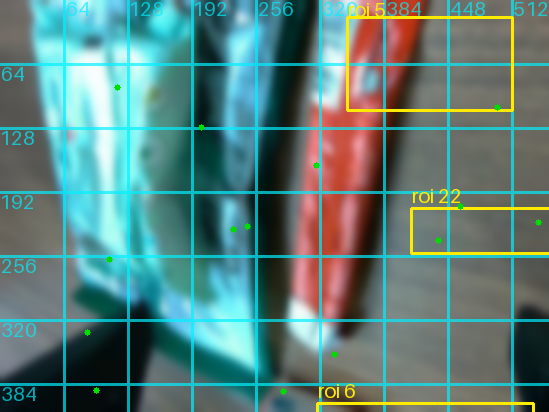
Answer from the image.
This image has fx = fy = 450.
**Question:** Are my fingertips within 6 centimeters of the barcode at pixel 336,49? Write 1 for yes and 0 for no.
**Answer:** 0

